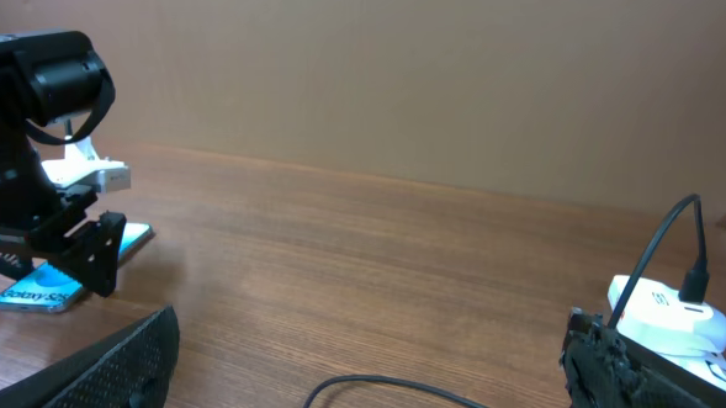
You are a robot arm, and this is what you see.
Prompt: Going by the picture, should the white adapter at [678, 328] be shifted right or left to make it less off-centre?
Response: left

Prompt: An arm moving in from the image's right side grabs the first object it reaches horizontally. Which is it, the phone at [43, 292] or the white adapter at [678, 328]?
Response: the white adapter

